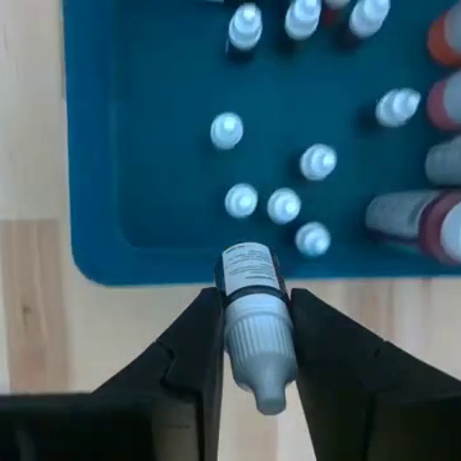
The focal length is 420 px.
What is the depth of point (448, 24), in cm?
24.1
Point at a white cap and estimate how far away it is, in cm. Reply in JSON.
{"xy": [241, 197], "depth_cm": 23.2}
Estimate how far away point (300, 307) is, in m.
0.09
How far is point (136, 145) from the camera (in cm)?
26.6
